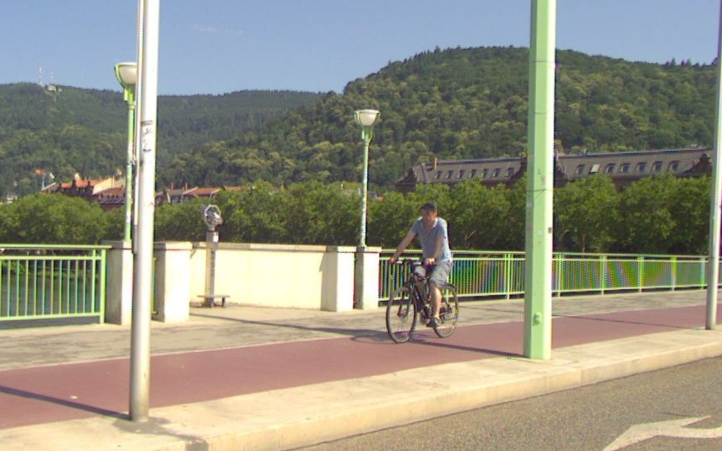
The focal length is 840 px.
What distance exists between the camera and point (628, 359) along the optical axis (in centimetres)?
1108

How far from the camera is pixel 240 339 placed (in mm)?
10186

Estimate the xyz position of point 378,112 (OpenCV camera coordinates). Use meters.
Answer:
(0.26, -1.94, 15.43)

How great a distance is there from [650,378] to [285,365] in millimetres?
4578

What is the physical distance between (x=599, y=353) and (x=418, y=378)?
360cm

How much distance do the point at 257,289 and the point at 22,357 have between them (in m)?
6.92

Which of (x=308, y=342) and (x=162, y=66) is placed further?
(x=308, y=342)

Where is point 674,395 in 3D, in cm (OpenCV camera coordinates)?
(313, 169, 952)

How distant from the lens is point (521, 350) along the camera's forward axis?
35.6 ft

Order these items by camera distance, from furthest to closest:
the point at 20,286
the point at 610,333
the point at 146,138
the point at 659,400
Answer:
the point at 610,333 > the point at 20,286 > the point at 659,400 > the point at 146,138

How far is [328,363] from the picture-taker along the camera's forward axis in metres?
8.90

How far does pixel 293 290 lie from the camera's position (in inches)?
578

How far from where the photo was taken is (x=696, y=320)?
53.1 ft

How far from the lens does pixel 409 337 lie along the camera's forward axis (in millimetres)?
11123

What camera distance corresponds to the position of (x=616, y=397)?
9238mm

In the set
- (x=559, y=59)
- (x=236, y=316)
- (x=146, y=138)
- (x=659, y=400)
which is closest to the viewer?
(x=146, y=138)

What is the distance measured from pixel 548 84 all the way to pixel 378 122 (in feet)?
16.9

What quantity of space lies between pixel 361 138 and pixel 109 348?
790 cm

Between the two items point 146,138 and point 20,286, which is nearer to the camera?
point 146,138

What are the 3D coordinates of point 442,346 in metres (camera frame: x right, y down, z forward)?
(0.94, 1.43, 10.74)

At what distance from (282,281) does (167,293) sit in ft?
11.2

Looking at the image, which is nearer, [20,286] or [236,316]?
[20,286]

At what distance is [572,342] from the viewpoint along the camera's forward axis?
1197 centimetres
